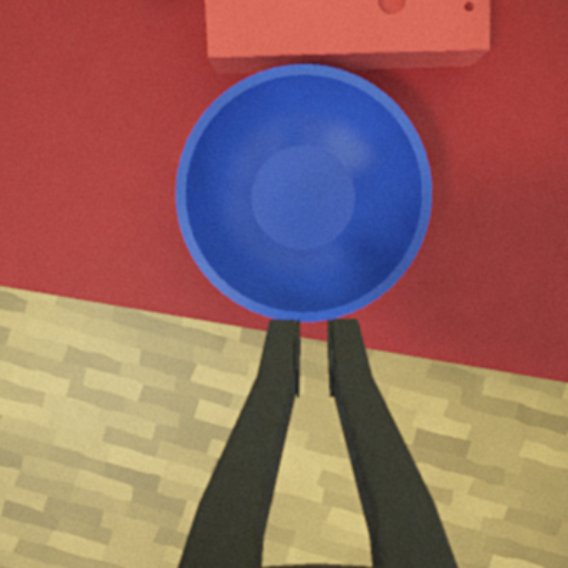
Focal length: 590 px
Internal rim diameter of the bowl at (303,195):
10.0 centimeters
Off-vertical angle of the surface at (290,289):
39 deg
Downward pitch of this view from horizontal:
83 deg
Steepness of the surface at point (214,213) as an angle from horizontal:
49 deg
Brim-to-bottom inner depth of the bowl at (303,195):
3.4 centimeters
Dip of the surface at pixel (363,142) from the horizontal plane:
43 deg
